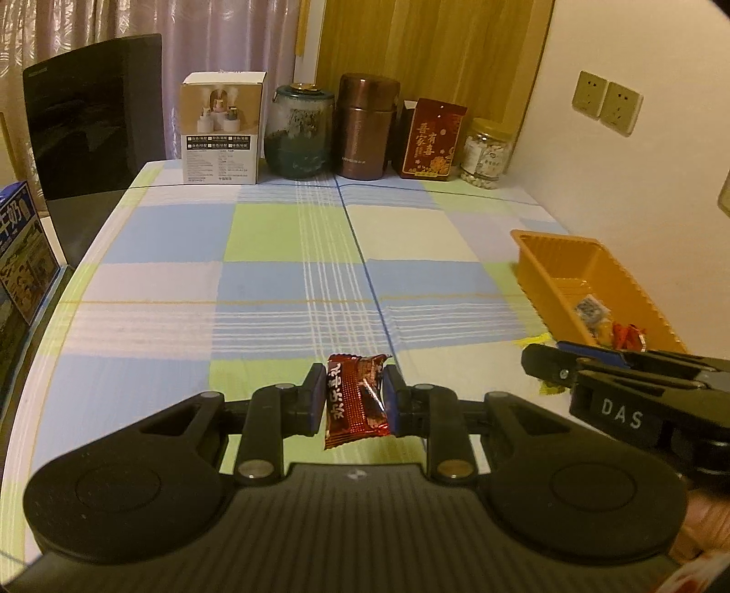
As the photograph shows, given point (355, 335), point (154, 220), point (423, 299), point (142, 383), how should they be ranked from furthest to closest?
point (154, 220)
point (423, 299)
point (355, 335)
point (142, 383)

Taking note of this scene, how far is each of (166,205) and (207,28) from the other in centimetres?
111.7

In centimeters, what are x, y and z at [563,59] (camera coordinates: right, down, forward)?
(46.3, -51.0, 51.9)

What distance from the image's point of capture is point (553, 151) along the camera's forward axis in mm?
623

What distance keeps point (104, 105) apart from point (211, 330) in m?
0.64

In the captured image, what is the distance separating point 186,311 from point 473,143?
0.63 meters

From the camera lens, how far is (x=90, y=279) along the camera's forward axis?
33.3 centimetres

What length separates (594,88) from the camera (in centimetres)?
46.3

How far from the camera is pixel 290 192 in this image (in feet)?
1.82

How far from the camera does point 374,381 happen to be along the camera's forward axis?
149 millimetres

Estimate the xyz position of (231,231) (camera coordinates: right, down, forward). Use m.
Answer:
(-0.171, -0.080, 0.447)

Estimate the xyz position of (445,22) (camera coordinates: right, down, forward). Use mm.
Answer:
(182, -538, 514)

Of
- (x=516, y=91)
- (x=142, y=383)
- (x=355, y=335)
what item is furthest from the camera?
(x=516, y=91)

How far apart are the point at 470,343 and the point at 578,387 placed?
0.782ft

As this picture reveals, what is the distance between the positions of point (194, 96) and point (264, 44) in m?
0.97

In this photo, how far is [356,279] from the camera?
0.41m

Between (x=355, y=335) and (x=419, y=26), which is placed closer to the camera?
(x=355, y=335)

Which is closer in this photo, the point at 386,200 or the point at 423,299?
the point at 423,299

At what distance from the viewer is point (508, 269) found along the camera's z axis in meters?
0.47

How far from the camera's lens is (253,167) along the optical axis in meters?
0.53

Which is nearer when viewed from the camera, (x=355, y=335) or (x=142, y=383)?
(x=142, y=383)

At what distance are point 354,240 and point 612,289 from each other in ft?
1.37

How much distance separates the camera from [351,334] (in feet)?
1.14
